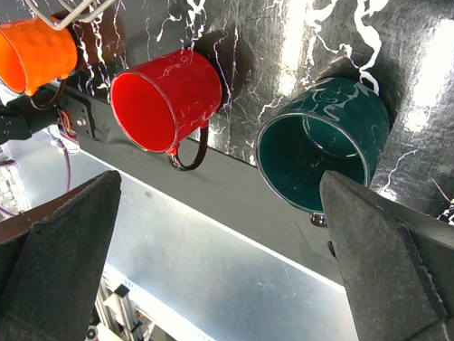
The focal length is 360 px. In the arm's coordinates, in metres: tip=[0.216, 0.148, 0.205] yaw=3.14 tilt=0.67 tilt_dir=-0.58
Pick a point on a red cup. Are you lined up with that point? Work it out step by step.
Red cup: pixel (166, 97)
Going straight down, the gripper lands at: (354, 53)
Offset right in the image ~ -0.135 m
Offset up in the image ~ -0.040 m
Image right, in the arm's axes = (cos(yaw), sin(yaw)) = (cos(3.14), sin(3.14)) = (-1.000, 0.002)
Image up, in the arm's axes = (-sin(yaw), cos(yaw)) = (-0.002, -1.000)
Move = offset right * image right + offset up * image up = -0.135 * (-1.000, 0.002) + (-0.040) * (-0.002, -1.000) = (0.135, 0.040) m
Target = tip + move = (0.216, 0.148) + (0.135, 0.040) = (0.351, 0.188) m
Distance to move = sqrt(0.135**2 + 0.040**2) = 0.141 m
Lined up (within 0.02 m)? 0.141 >= 0.02, so no
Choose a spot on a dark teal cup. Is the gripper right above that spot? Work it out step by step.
Dark teal cup: pixel (301, 136)
Going straight down, the gripper lands at: (354, 53)
Offset right in the image ~ -0.031 m
Offset up in the image ~ -0.081 m
Image right, in the arm's axes = (cos(yaw), sin(yaw)) = (cos(3.14), sin(3.14)) = (-1.000, 0.002)
Image up, in the arm's axes = (-sin(yaw), cos(yaw)) = (-0.002, -1.000)
Move = offset right * image right + offset up * image up = -0.031 * (-1.000, 0.002) + (-0.081) * (-0.002, -1.000) = (0.031, 0.081) m
Target = tip + move = (0.216, 0.148) + (0.031, 0.081) = (0.247, 0.229) m
Distance to move = sqrt(0.031**2 + 0.081**2) = 0.087 m
Lined up (within 0.02 m)? 0.087 >= 0.02, so no
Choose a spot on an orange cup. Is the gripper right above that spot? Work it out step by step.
Orange cup: pixel (30, 54)
Going straight down, the gripper lands at: (354, 53)
Offset right in the image ~ -0.374 m
Offset up in the image ~ -0.045 m
Image right, in the arm's axes = (cos(yaw), sin(yaw)) = (cos(3.14), sin(3.14)) = (-1.000, 0.002)
Image up, in the arm's axes = (-sin(yaw), cos(yaw)) = (-0.002, -1.000)
Move = offset right * image right + offset up * image up = -0.374 * (-1.000, 0.002) + (-0.045) * (-0.002, -1.000) = (0.374, 0.044) m
Target = tip + move = (0.216, 0.148) + (0.374, 0.044) = (0.590, 0.192) m
Distance to move = sqrt(0.374**2 + 0.044**2) = 0.377 m
Lined up (within 0.02 m)? 0.377 >= 0.02, so no
